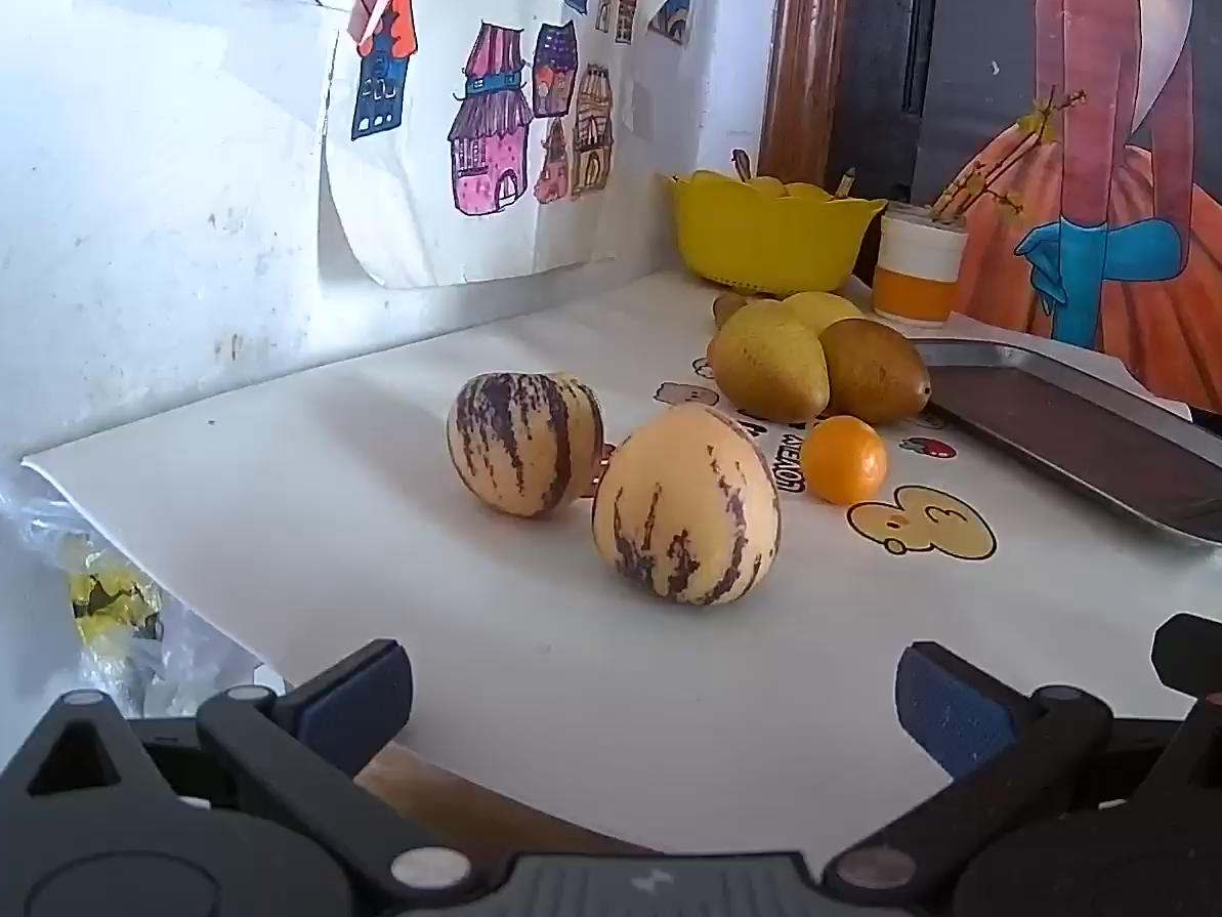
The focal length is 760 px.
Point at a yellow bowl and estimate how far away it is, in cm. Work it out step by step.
Location: (752, 241)
Edge pixels: (677, 223), (857, 253)
Size in the image = sqrt((857 - 677)^2 + (253 - 223)^2) = 182 px
Physical size: about 16.4 cm
Distance = focal length * physical size / size in the image = 760 * 16.4 / 182 = 68.5 cm
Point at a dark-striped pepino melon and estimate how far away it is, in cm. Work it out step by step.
Location: (684, 518)
Edge pixels: (609, 464), (777, 548)
Size in the image = sqrt((777 - 609)^2 + (548 - 464)^2) = 188 px
Physical size: about 5.0 cm
Distance = focal length * physical size / size in the image = 760 * 5.0 / 188 = 20.2 cm
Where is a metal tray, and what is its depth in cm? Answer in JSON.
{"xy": [1110, 444], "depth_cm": 40.1}
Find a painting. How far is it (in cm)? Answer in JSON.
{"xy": [1128, 0], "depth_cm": 73.5}
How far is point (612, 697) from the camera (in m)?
0.171
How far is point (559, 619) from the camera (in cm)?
19.6
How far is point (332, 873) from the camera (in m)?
0.055
